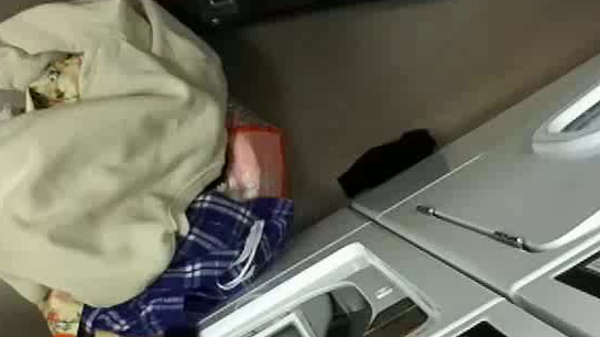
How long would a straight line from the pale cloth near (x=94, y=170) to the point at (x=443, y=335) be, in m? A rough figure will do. 0.68 meters
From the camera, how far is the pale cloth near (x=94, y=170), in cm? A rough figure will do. 113 centimeters
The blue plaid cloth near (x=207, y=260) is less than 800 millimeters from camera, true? Nope
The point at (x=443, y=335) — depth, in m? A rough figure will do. 0.59 meters
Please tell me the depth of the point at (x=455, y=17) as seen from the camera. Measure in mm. 1494 millimeters
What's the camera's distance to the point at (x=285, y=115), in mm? 1478 millimeters
